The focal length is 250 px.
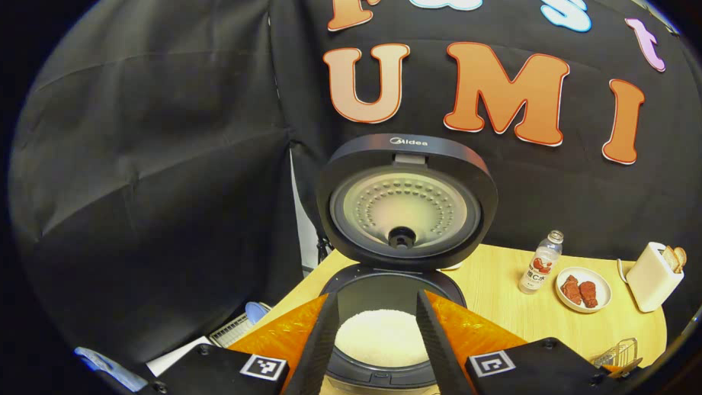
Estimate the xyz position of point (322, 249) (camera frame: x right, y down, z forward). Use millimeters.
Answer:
(-166, 346, 1384)

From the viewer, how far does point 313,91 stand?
935mm

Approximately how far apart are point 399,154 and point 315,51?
0.88 metres

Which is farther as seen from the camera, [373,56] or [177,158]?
[373,56]

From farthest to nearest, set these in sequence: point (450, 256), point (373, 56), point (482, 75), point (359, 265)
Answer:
point (373, 56) > point (482, 75) > point (359, 265) > point (450, 256)

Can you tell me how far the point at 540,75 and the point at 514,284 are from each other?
0.66 m

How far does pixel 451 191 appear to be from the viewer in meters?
0.27

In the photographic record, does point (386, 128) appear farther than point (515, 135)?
Yes

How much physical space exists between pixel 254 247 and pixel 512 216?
3.402 feet

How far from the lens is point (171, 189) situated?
566 millimetres

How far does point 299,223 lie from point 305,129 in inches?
23.14

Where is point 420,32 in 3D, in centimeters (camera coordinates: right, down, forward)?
(20.8, -58.9, 57.6)

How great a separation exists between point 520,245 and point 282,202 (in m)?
1.03

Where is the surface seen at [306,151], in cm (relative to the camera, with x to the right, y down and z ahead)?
(-21.2, -24.2, 110.5)

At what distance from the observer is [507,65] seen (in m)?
0.48

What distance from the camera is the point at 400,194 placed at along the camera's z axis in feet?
1.02

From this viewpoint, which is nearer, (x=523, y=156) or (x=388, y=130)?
(x=523, y=156)

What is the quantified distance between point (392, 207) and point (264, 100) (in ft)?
2.77

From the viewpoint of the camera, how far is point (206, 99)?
2.093 feet

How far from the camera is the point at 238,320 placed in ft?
3.43

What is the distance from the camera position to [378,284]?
427mm

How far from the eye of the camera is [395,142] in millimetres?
248

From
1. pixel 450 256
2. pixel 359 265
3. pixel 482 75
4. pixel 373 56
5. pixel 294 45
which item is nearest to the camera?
pixel 450 256
